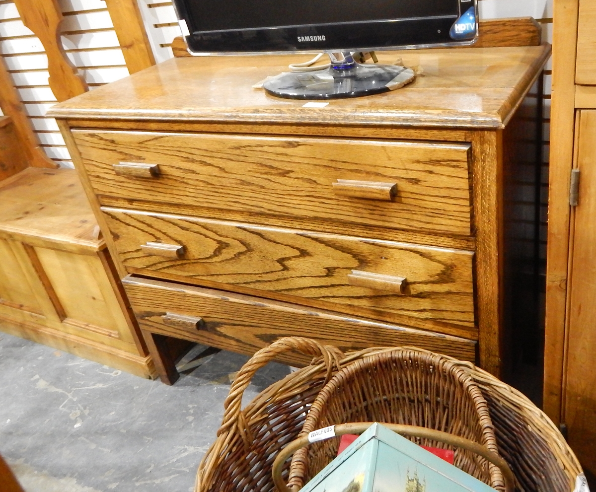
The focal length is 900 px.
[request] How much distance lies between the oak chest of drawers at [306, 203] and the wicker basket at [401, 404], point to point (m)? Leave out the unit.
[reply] 0.42
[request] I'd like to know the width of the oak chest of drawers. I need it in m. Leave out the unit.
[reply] 0.78
